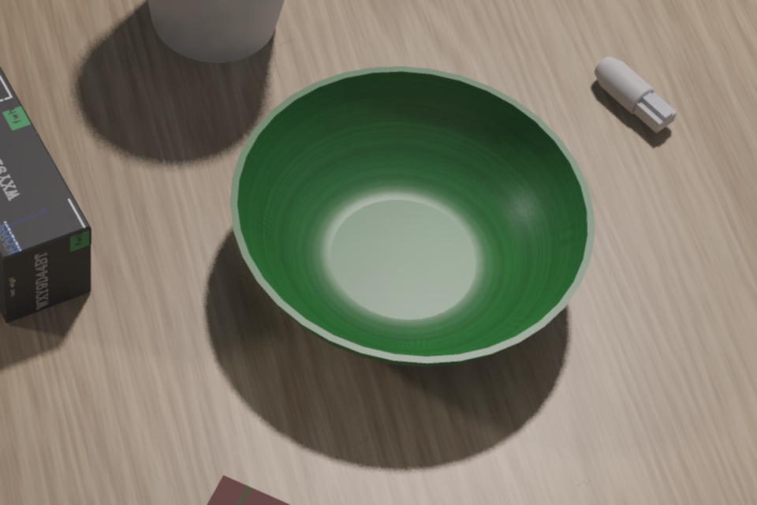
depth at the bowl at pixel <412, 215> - 94 centimeters
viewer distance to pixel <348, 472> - 86 centimeters
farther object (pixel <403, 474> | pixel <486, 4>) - Pixel <486, 4>
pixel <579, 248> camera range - 89 centimeters
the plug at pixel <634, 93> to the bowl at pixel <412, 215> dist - 12 centimeters
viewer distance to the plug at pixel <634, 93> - 98 centimeters
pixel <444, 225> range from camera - 93 centimeters
